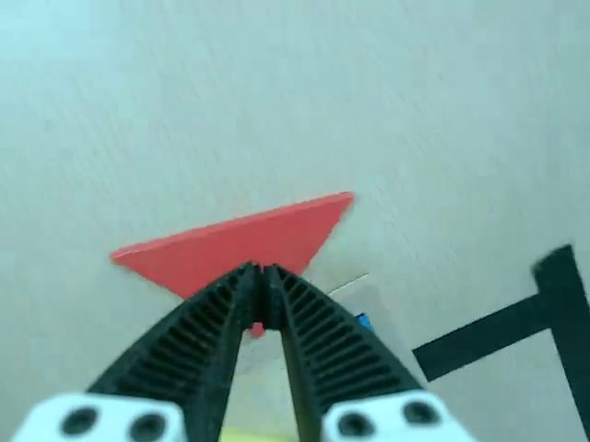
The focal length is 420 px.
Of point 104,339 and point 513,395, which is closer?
point 104,339

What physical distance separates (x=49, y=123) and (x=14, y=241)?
0.05m

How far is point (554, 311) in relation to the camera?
18.7cm

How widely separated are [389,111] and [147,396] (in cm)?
12.7

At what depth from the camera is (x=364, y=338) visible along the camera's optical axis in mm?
95

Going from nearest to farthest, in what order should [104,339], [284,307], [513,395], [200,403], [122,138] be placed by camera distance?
[200,403]
[284,307]
[122,138]
[104,339]
[513,395]

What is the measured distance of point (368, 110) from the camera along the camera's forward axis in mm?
159

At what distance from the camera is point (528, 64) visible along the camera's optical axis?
0.16 m

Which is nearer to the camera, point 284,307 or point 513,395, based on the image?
point 284,307

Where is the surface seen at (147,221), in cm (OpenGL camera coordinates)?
(-5.6, -0.2, -16.3)

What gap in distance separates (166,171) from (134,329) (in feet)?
0.22

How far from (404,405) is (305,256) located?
0.10 meters

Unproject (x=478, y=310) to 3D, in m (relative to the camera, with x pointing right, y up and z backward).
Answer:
(0.083, -0.042, -0.184)

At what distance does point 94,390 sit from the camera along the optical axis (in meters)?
0.08

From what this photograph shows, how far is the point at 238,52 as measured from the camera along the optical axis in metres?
0.15

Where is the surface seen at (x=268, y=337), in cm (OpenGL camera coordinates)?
(-0.9, -5.2, -17.9)

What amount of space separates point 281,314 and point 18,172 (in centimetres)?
11.5

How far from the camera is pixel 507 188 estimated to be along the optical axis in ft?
0.56

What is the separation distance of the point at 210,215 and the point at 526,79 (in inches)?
5.22

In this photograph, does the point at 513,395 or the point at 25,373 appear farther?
the point at 513,395

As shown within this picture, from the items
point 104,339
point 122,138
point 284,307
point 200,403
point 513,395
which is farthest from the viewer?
point 513,395

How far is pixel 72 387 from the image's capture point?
0.589ft

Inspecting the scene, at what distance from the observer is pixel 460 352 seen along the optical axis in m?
0.19
